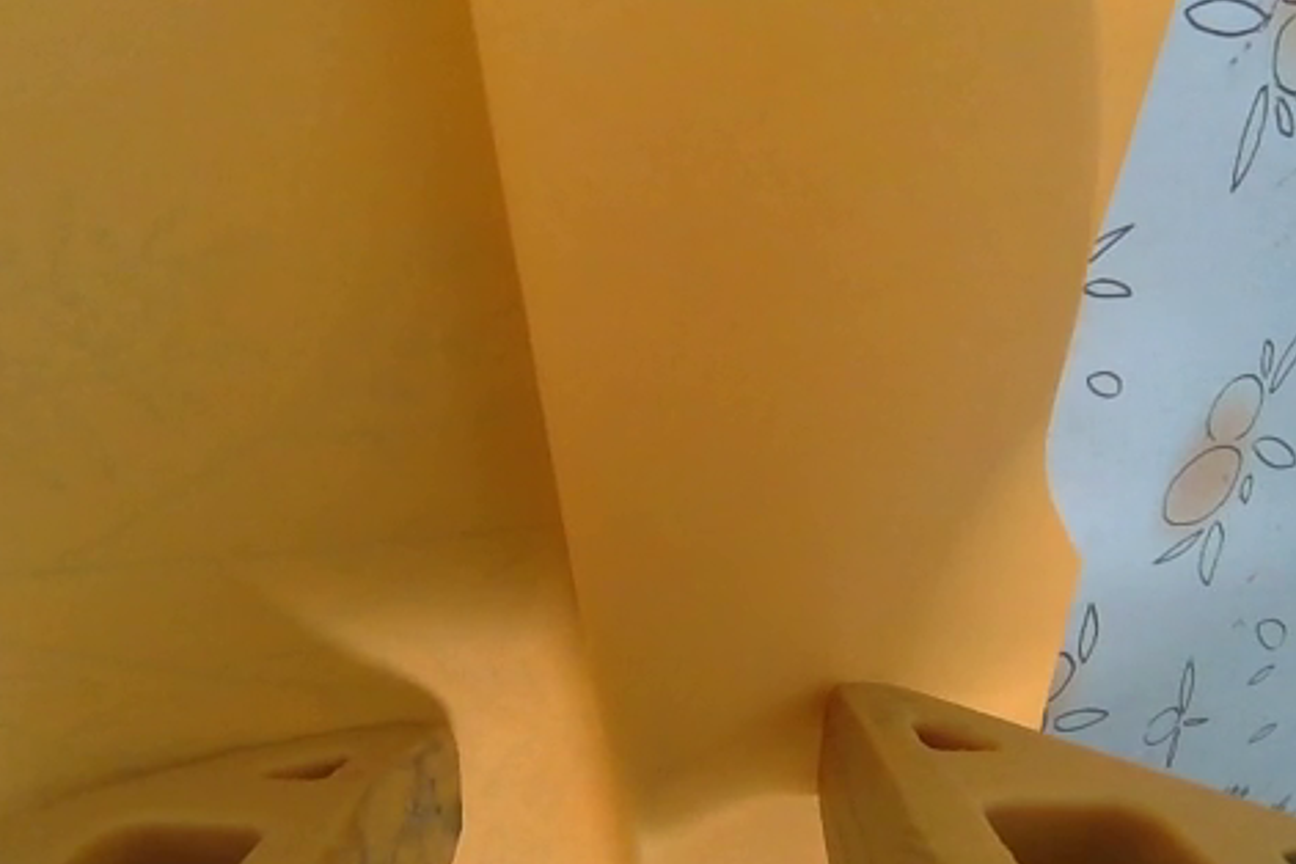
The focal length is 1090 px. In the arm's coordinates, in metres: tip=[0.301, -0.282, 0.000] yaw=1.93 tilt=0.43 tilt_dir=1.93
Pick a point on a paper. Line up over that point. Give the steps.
Paper: at (218, 229)
Where the gripper would land: (610, 737)
Error right in the picture ≈ -0.025 m
Error up in the picture ≈ 0.050 m
Picture right, in the arm's axes = (cos(yaw), sin(yaw)) = (cos(1.93), sin(1.93)) = (-0.352, 0.936)
Picture up, in the arm's axes = (-sin(yaw), cos(yaw)) = (-0.936, -0.352)
Move = error right * picture right + error up * picture up = -0.025 * (-0.352, 0.936) + 0.050 * (-0.936, -0.352) = (-0.038, -0.041) m
Target = tip + move = (0.301, -0.282) + (-0.038, -0.041) = (0.263, -0.323) m
Length of the move = sqrt((-0.038)^2 + (-0.041)^2) = 0.056 m
Already lined up (within 0.02 m)? 0.056 >= 0.02, so no
